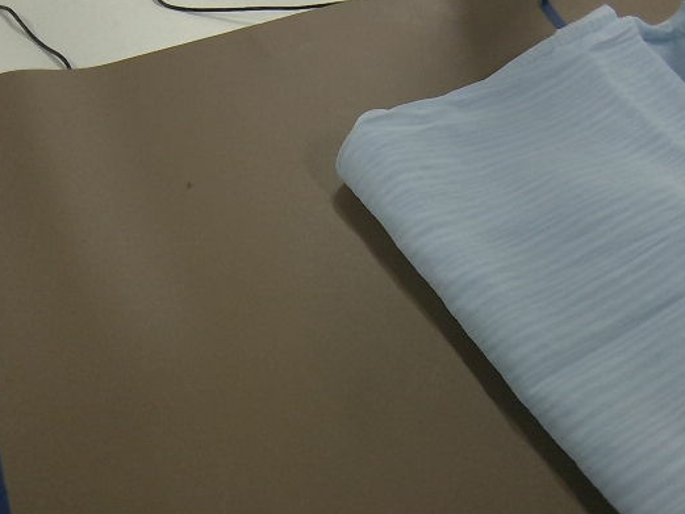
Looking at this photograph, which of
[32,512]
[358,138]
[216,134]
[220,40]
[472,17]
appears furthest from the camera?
[472,17]

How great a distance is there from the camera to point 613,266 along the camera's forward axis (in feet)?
0.994

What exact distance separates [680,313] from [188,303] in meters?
0.235

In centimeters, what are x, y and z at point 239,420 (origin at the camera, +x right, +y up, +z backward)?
(-4.3, -6.9, -25.7)

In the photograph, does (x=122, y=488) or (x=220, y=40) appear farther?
(x=220, y=40)

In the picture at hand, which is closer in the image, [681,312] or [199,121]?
[681,312]

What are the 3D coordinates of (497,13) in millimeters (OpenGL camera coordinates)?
(108, 170, -431)

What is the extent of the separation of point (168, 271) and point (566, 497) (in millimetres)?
204

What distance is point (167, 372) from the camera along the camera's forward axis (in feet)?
0.880

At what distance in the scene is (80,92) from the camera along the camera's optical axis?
368 millimetres

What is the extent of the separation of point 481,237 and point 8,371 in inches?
9.07

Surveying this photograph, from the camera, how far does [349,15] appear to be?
0.422 meters

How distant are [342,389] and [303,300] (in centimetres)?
4.9

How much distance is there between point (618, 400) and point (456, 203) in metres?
0.123

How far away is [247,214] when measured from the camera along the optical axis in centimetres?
32.1

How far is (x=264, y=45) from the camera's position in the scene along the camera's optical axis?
400 mm

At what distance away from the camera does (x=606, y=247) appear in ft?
1.020

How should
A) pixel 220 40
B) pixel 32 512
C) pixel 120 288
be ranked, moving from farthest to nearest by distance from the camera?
pixel 220 40 > pixel 120 288 > pixel 32 512

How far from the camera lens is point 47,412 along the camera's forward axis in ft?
0.840

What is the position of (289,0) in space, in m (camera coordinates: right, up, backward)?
(-0.052, 0.254, -0.611)

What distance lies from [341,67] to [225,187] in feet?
0.393

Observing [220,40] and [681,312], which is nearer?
[681,312]

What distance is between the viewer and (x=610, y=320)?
284mm
